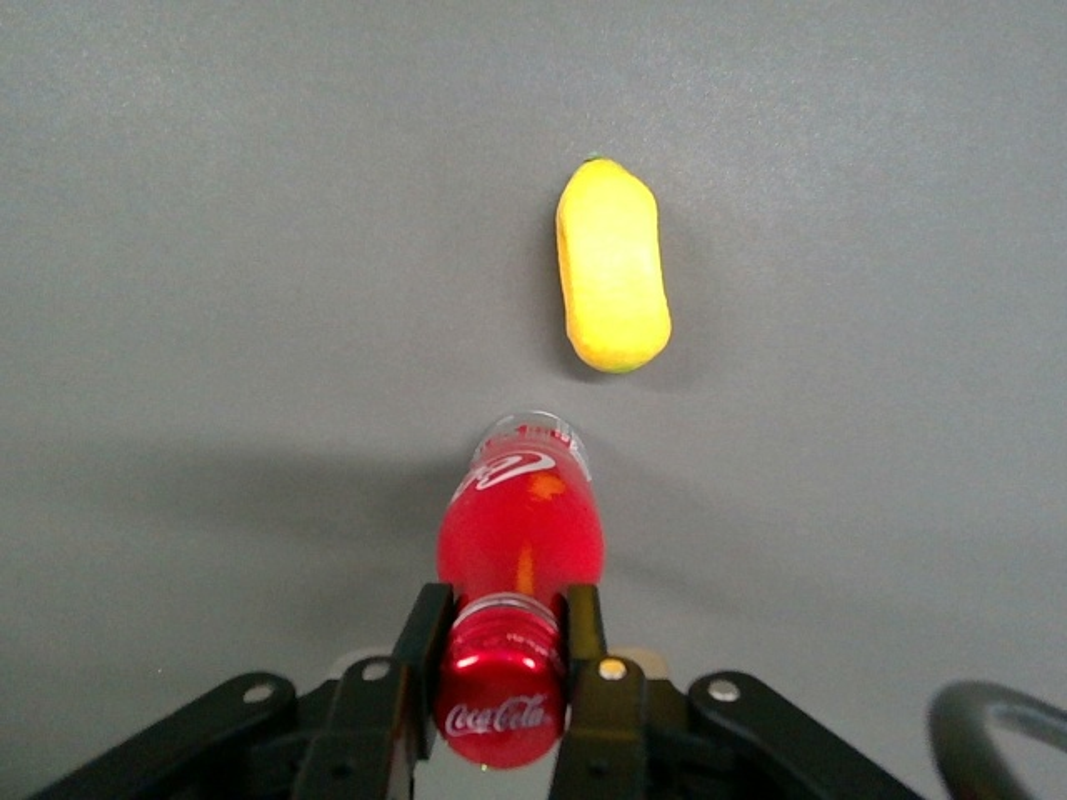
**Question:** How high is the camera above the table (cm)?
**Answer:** ~29.5 cm

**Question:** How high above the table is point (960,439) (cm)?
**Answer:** ~0.0 cm

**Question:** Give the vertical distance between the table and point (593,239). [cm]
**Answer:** ~4.5 cm

